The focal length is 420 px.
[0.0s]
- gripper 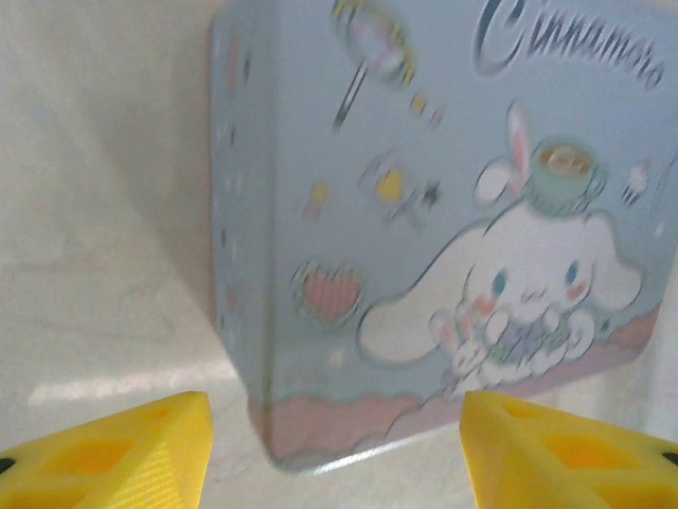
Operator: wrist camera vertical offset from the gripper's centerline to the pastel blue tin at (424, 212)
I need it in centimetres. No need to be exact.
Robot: up: 4 cm
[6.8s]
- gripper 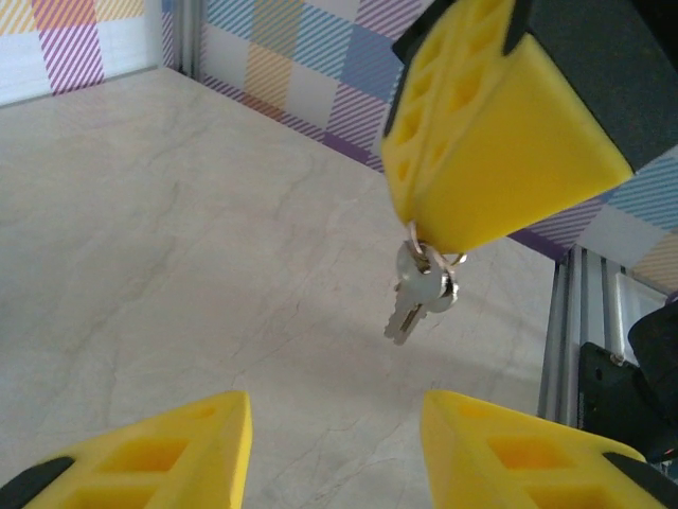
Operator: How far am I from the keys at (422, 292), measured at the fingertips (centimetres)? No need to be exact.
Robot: around 3 cm
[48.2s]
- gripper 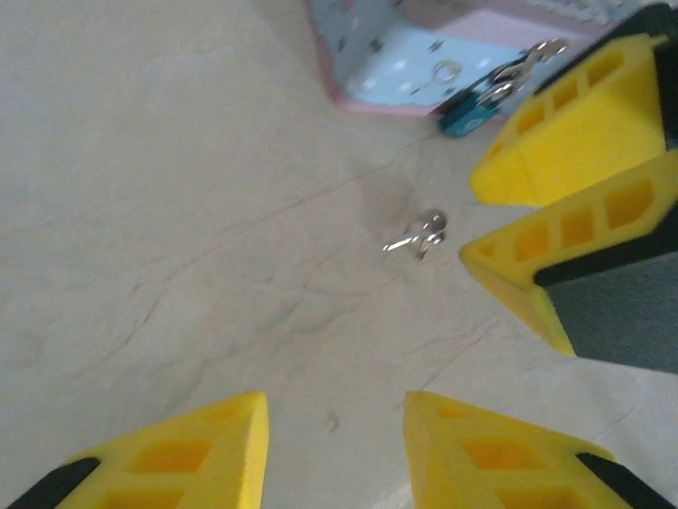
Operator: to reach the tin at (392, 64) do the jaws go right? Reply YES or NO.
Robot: YES
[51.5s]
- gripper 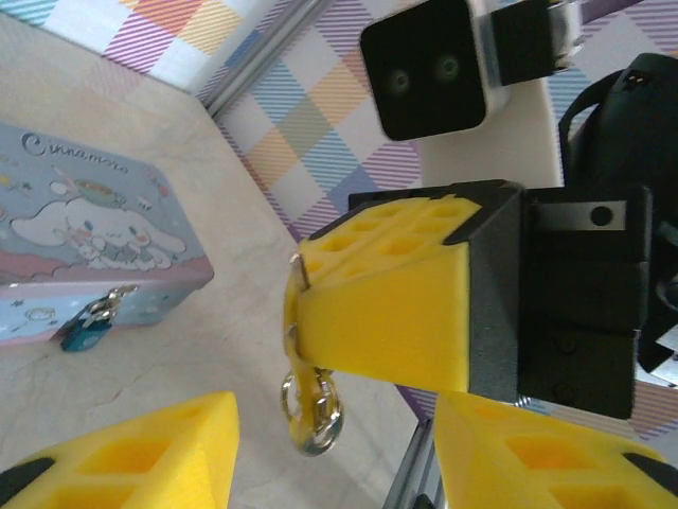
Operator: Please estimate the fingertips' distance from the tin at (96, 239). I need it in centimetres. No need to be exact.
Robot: around 24 cm
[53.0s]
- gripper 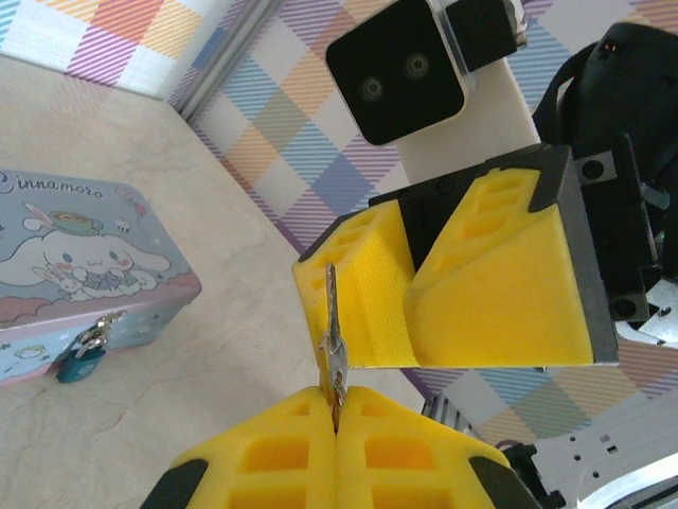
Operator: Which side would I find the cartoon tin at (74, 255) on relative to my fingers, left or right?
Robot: left
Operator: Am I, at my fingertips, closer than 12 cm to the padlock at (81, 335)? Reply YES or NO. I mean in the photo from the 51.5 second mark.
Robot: NO
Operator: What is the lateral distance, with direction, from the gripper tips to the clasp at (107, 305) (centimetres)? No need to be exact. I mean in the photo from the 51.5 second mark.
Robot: left: 16 cm
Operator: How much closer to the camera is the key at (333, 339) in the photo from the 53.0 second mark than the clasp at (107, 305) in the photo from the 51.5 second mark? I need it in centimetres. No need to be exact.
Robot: 19 cm
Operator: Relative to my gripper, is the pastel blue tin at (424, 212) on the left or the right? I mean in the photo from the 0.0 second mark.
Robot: right
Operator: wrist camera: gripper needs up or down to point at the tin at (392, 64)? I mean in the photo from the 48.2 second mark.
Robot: up
